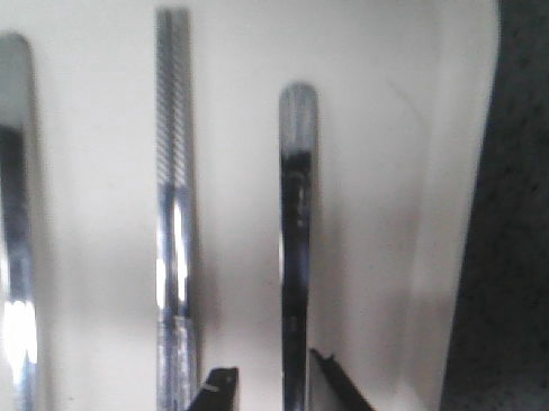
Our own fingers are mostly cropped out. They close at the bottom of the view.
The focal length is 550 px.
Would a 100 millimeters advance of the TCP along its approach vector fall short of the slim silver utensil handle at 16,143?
No.
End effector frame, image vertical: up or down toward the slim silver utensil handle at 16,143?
Up.
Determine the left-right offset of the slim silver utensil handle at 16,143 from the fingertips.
69 millimeters left.
